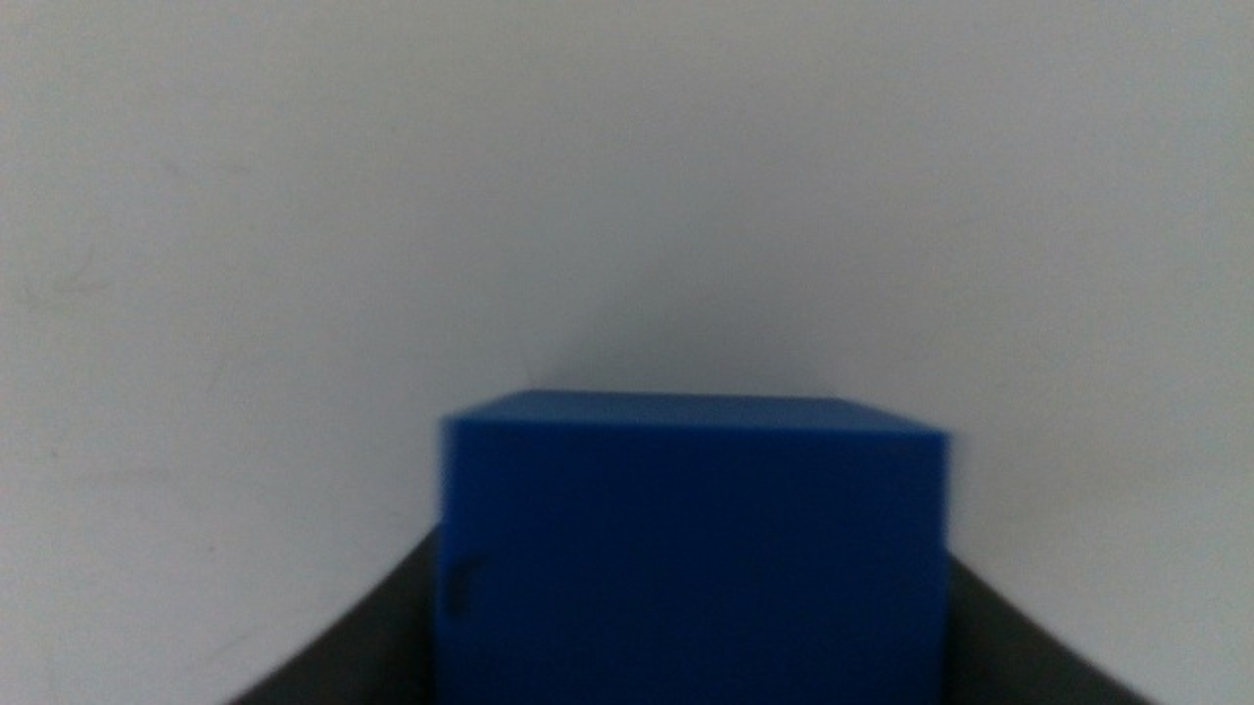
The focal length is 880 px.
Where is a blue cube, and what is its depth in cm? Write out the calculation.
Position in the image: (694, 537)
Opposite edges: (439, 548), (943, 548)
Apparent size = 943 - 439 = 504 px
Actual size ≈ 5.2 cm
Depth = focal length × actual size / apparent size = 880 × 5.2 / 504 = 9.1 cm
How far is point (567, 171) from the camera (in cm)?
13.8
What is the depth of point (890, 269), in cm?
13.6
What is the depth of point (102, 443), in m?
0.14
